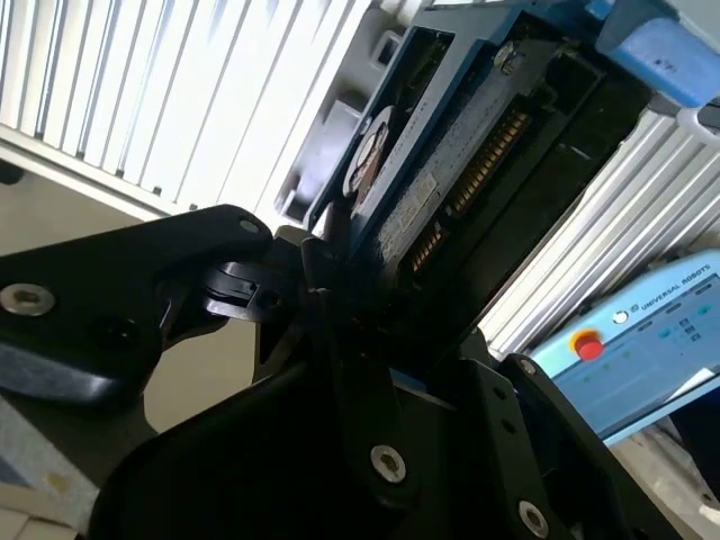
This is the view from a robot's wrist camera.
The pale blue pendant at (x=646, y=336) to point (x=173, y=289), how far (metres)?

Best guess: 0.593 m.

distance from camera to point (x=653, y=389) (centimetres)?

Roughly 57.9 cm from the viewpoint.

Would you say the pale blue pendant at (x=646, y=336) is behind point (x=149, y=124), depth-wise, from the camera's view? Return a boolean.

true

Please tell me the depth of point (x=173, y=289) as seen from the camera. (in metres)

It's roughly 0.091 m from the lens.

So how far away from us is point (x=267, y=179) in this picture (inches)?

I'd say 18.3 in.

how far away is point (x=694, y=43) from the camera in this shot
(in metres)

0.074 m from the camera.

